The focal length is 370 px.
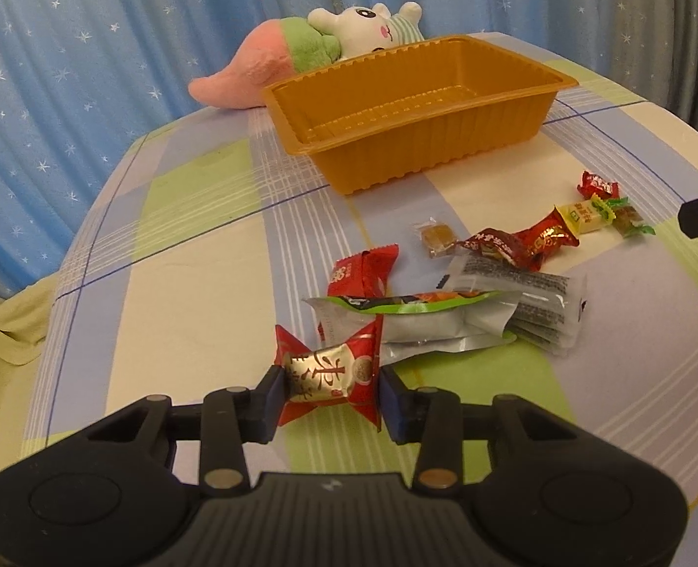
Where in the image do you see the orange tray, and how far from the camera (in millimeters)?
[440, 141], 281 millimeters

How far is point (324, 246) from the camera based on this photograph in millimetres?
280

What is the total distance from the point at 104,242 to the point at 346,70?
35.7 cm

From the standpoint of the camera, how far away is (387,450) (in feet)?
0.567

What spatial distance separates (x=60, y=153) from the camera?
619 mm

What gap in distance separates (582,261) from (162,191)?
45.5 cm

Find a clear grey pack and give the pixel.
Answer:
(523, 294)

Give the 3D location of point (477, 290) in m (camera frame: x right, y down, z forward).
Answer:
(0.072, 0.004, 0.195)

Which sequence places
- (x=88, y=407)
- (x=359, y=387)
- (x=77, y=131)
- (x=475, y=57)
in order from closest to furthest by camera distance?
(x=359, y=387), (x=88, y=407), (x=475, y=57), (x=77, y=131)

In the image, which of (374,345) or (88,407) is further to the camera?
(88,407)

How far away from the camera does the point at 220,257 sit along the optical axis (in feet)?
0.984

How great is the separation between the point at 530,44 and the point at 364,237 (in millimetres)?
579

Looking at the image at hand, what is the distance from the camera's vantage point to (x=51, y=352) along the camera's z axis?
27.7 centimetres

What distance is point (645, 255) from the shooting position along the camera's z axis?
203mm

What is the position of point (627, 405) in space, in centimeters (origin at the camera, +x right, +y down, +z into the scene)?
(15.3, 6.5, 14.9)

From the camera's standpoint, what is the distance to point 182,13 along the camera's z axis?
0.515 meters

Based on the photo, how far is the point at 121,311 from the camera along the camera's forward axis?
0.944 ft

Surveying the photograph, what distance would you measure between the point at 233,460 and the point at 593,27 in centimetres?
107.2

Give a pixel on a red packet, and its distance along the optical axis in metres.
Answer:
(361, 279), 0.215 metres

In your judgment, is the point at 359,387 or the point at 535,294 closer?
the point at 359,387
